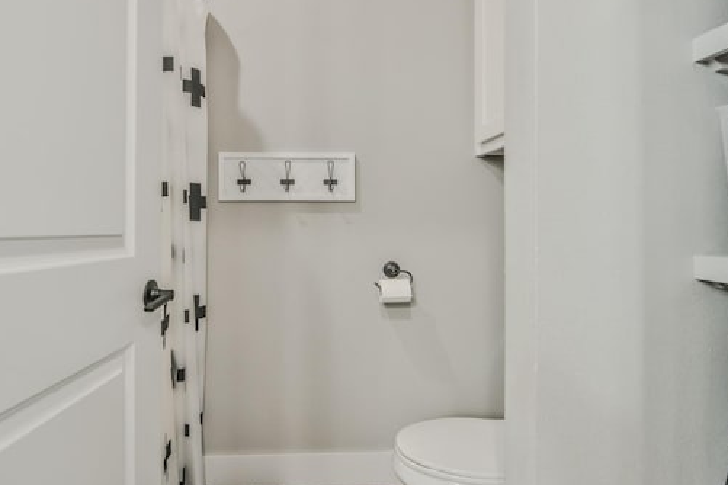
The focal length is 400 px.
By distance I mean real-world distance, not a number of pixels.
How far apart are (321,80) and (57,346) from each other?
1.40 meters

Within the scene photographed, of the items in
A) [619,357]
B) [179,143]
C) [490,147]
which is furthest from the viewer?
[490,147]

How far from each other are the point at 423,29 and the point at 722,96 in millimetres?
1180

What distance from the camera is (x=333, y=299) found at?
1.72 metres

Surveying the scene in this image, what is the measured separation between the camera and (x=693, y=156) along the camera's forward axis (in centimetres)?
81

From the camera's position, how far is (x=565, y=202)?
2.57ft

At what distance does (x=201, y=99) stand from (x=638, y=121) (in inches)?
54.7

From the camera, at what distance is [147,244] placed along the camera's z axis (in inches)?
34.6

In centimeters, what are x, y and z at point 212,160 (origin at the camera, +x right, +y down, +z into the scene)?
(-64, -35, 163)

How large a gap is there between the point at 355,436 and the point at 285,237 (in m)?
0.89

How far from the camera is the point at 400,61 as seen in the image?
1.71m

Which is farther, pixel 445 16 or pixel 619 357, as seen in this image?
pixel 445 16

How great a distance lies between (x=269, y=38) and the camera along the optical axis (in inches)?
64.4

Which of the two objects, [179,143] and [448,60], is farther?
[448,60]

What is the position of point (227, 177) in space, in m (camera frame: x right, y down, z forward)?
(-0.58, -0.27, 1.63)

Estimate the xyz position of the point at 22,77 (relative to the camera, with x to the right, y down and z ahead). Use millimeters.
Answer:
(-490, -236, 525)

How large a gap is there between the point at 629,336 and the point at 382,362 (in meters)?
1.08

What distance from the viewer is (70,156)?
63 cm

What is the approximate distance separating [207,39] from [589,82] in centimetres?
147

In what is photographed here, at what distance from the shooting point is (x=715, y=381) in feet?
2.73

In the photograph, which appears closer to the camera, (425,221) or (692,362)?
(692,362)

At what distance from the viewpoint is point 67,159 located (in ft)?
2.03

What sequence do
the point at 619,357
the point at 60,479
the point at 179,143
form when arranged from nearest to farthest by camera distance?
the point at 60,479
the point at 619,357
the point at 179,143
